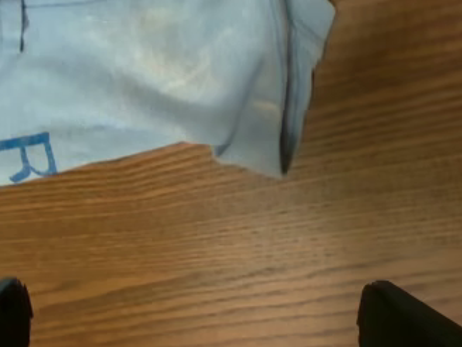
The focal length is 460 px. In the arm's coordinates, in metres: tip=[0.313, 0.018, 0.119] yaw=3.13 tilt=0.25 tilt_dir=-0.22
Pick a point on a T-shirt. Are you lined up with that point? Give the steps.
T-shirt: pixel (10, 33)
Where the gripper would land: (259, 119)
Error right in the picture ≈ -0.127 m
Error up in the picture ≈ 0.031 m
Picture right, in the arm's axes = (cos(yaw), sin(yaw)) = (cos(3.13), sin(3.13)) = (-1.000, 0.012)
Picture up, in the arm's axes = (-sin(yaw), cos(yaw)) = (-0.012, -1.000)
Move = error right * picture right + error up * picture up = -0.127 * (-1.000, 0.012) + 0.031 * (-0.012, -1.000) = (0.127, -0.033) m
Target = tip + move = (0.313, 0.018) + (0.127, -0.033) = (0.440, -0.015) m
Distance to move = sqrt(0.127^2 + (-0.033)^2) = 0.131 m
Lined up (within 0.02 m)? 0.131 >= 0.02, so no
